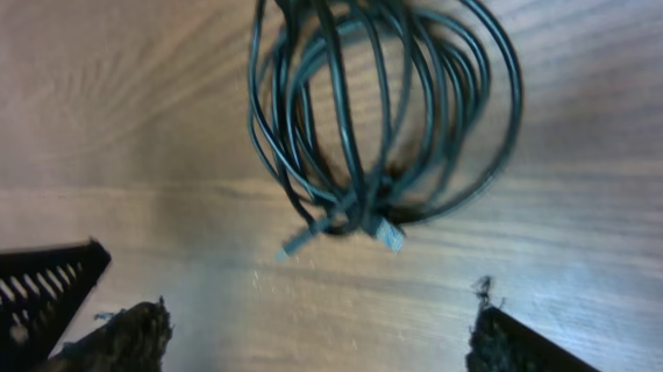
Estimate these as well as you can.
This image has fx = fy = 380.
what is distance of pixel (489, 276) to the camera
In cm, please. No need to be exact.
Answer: 21
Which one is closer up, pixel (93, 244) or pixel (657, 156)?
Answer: pixel (657, 156)
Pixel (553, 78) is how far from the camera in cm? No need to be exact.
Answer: 17
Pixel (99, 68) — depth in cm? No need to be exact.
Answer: 35
